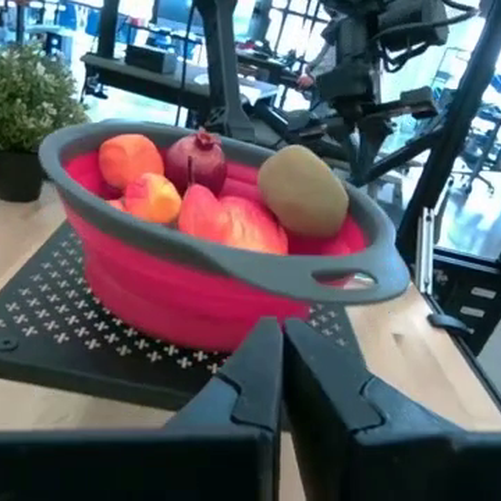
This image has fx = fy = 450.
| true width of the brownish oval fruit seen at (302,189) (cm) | 4.5 |
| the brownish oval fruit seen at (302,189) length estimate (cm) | 6.7 |
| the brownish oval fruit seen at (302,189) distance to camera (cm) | 28.6 |
